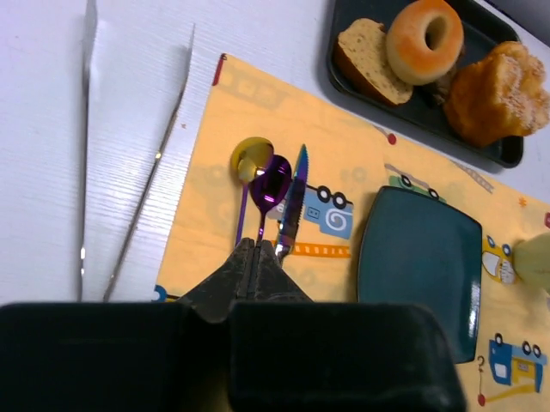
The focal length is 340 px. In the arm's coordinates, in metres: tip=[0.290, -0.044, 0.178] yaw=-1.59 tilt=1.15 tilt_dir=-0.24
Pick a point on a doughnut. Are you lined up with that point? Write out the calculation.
Doughnut: at (424, 39)
Going straight down, the gripper lands at: (183, 264)
Gap right in the picture ≈ 0.239 m
Gap up in the picture ≈ 0.252 m
Picture right, in the arm's axes = (cos(yaw), sin(yaw)) = (cos(-1.59), sin(-1.59)) = (-0.019, -1.000)
Picture up, in the arm's axes = (-sin(yaw), cos(yaw)) = (1.000, -0.019)
Move = gap right · picture right + gap up · picture up = 0.239 · (-0.019, -1.000) + 0.252 · (1.000, -0.019) = (0.247, -0.244) m
Target = tip + move = (0.290, -0.044) + (0.247, -0.244) = (0.537, -0.288) m
Distance to move = √(0.247² + (-0.244)²) = 0.347 m
Lined up (within 0.02 m)? 0.347 ≥ 0.02, so no
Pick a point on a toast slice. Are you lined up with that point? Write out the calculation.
Toast slice: at (359, 57)
Going straight down, the gripper lands at: (183, 264)
Gap right in the picture ≈ 0.179 m
Gap up in the picture ≈ 0.236 m
Picture right, in the arm's axes = (cos(yaw), sin(yaw)) = (cos(-1.59), sin(-1.59)) = (-0.019, -1.000)
Picture up, in the arm's axes = (-sin(yaw), cos(yaw)) = (1.000, -0.019)
Move = gap right · picture right + gap up · picture up = 0.179 · (-0.019, -1.000) + 0.236 · (1.000, -0.019) = (0.233, -0.183) m
Target = tip + move = (0.290, -0.044) + (0.233, -0.183) = (0.523, -0.227) m
Distance to move = √(0.233² + (-0.183)²) = 0.296 m
Lined up (within 0.02 m)? 0.296 ≥ 0.02, so no
